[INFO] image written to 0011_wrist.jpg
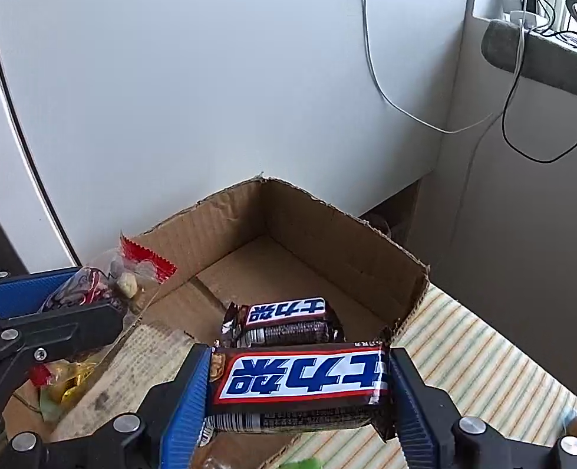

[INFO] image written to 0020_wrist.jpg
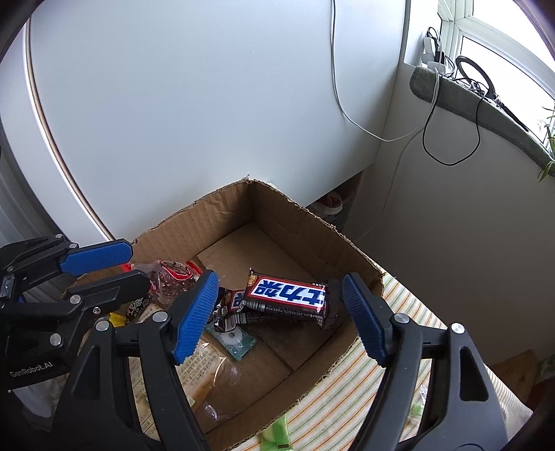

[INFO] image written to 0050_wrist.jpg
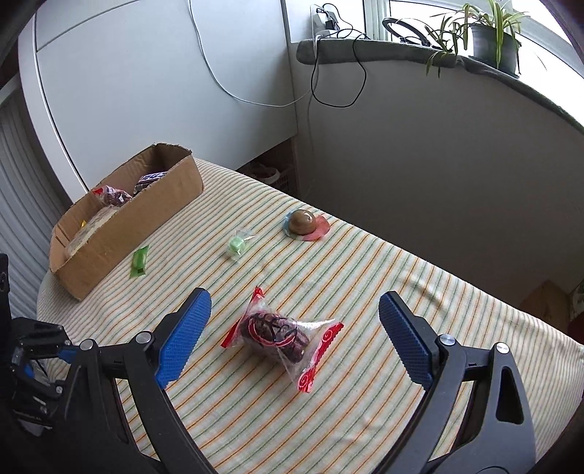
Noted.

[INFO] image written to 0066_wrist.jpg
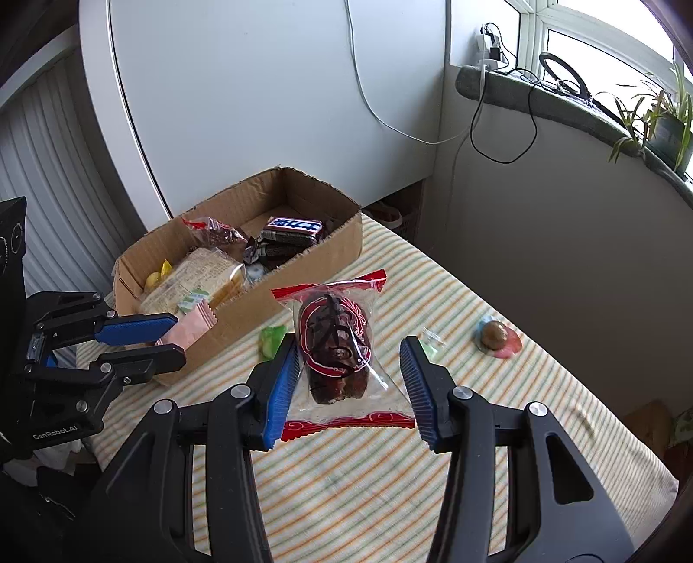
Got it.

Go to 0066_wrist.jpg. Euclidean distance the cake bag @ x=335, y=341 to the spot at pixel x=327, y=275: 0.171m
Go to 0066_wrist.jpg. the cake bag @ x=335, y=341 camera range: 0.101m
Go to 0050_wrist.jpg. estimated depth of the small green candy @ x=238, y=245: 0.217m
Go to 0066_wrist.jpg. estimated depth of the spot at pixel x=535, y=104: 0.348m
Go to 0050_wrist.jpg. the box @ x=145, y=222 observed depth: 0.242m
